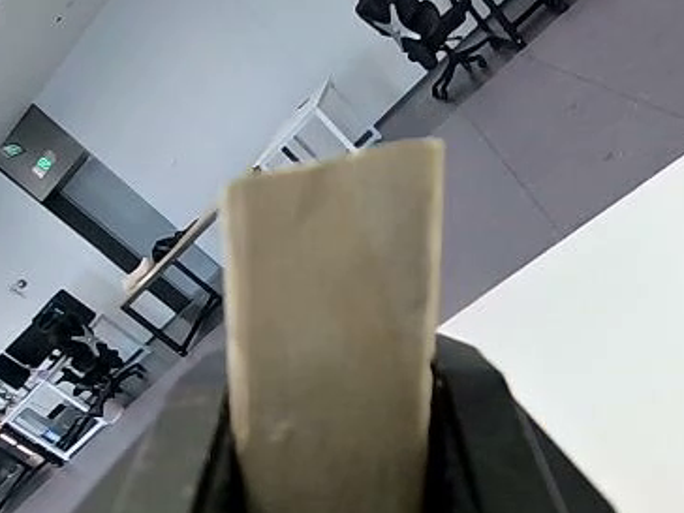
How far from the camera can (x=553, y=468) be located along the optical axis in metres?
0.061

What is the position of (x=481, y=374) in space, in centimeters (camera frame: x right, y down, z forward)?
(1.8, 1.5, 7.3)

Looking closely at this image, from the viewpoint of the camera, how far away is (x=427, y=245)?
0.214 ft

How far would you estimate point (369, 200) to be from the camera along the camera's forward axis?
65mm

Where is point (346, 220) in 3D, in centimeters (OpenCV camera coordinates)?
(0.1, -0.4, 6.5)

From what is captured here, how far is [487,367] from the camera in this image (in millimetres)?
74

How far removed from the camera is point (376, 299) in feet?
0.213

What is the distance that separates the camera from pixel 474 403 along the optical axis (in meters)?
0.068

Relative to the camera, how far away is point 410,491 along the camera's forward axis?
0.219 ft

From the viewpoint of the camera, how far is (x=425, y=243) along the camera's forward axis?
0.214 feet

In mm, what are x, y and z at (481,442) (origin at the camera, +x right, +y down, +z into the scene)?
(16, 21, 62)

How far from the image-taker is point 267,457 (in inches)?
2.59
